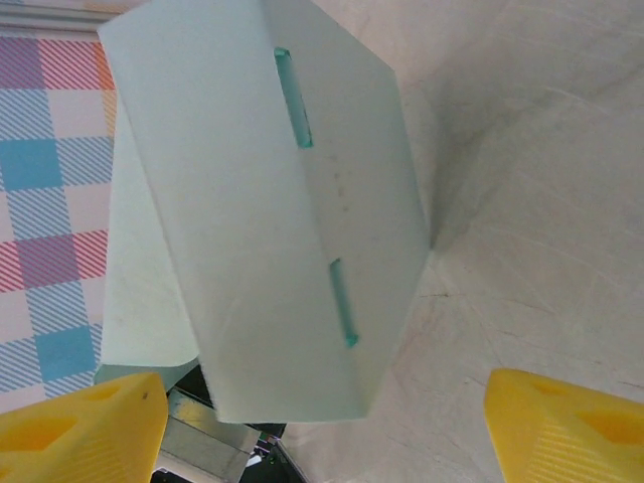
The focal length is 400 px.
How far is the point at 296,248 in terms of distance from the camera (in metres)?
0.091

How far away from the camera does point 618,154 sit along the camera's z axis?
13.4cm

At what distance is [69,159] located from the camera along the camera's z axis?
2.358 feet

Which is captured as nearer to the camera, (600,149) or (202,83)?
(202,83)

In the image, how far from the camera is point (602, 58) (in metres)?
0.134

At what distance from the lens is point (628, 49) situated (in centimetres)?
12.7

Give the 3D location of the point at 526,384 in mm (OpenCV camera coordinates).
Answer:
(43, 29, 80)

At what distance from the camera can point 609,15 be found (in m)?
0.130

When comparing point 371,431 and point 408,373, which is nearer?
point 408,373

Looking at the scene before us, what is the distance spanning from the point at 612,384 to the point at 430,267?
10.1 centimetres

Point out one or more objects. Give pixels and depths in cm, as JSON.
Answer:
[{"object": "plaid wall", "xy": [50, 151], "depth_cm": 70.6}, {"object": "paper box", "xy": [263, 201], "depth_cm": 9.1}]

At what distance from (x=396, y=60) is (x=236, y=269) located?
18.3 centimetres

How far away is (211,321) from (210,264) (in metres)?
0.015

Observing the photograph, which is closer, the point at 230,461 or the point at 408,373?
the point at 230,461

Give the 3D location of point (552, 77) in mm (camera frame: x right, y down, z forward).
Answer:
(90, -63, 149)

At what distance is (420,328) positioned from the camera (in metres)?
0.246

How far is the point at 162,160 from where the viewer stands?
0.096 meters

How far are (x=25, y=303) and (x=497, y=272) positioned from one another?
2.603 ft
